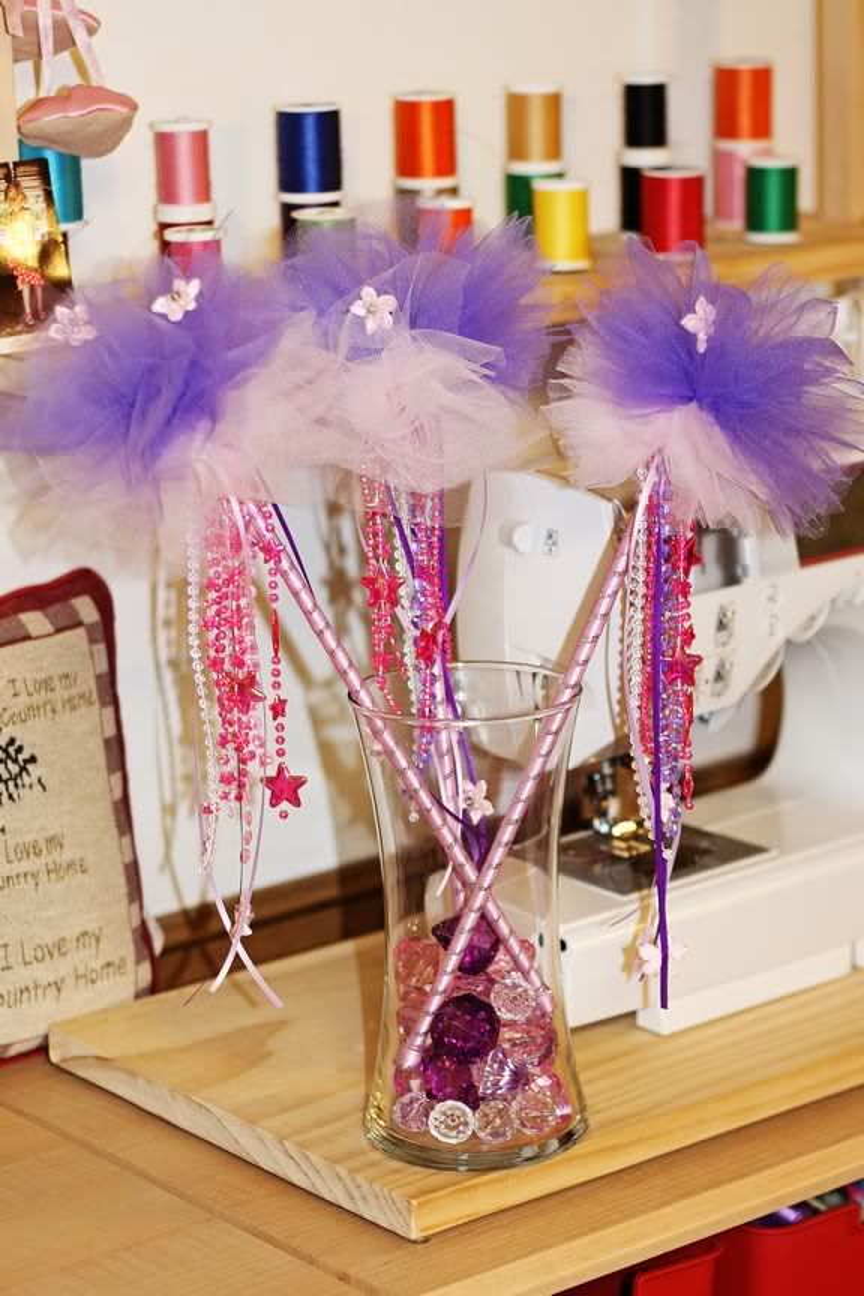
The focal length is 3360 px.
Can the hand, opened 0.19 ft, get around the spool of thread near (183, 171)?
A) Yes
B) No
A)

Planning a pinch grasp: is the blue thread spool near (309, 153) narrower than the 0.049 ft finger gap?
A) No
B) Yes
A)

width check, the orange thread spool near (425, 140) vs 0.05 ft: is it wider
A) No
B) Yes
B)

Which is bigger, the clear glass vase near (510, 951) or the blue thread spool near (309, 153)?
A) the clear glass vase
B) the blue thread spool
A)

